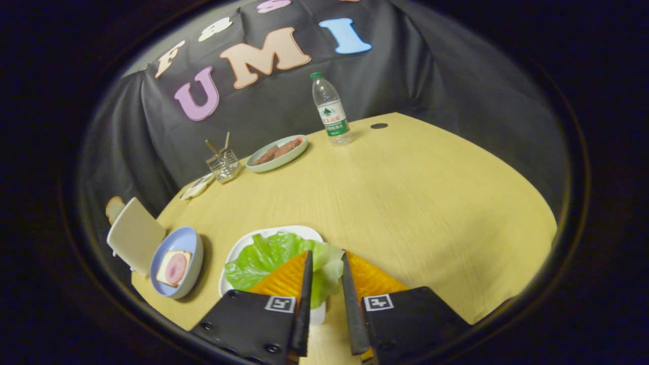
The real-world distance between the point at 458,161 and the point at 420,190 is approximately 5.0 inches.
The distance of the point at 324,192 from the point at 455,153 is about 11.1 inches.
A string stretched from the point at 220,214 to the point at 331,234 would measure 11.6 inches.
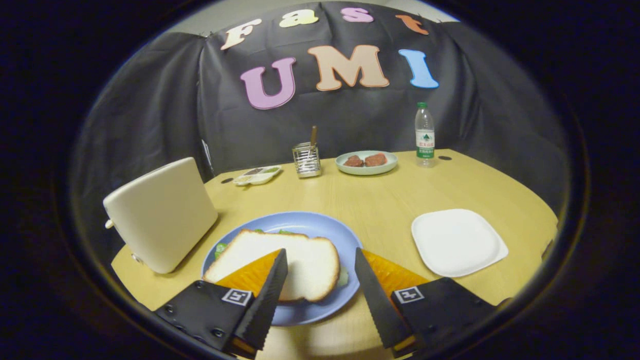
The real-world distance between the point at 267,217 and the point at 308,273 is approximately 6.7 inches.
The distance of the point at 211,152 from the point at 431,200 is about 43.0 inches.
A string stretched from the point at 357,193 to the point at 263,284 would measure 13.2 inches.
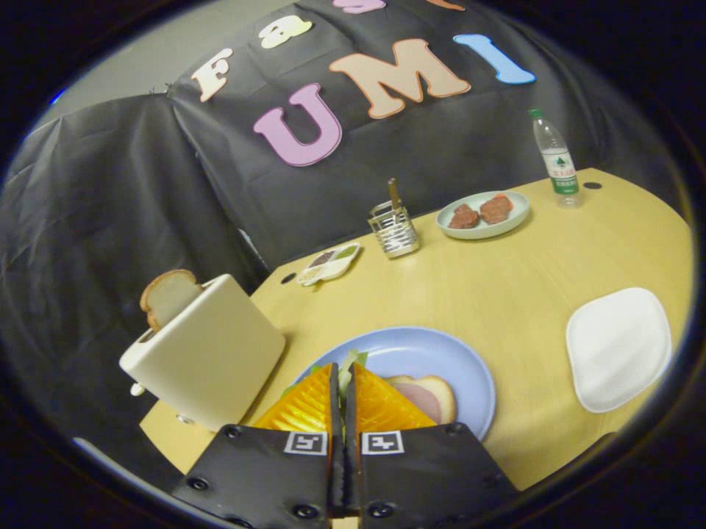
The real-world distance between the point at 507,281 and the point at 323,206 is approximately 29.3 inches.
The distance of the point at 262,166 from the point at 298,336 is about 31.6 inches.
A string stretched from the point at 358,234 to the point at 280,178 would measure 16.0 inches.
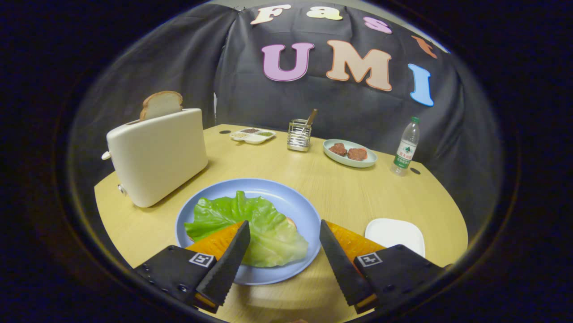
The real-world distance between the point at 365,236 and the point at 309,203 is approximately 4.9 inches.
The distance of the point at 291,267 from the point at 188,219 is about 7.1 inches.
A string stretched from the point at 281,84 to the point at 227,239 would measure 35.4 inches.
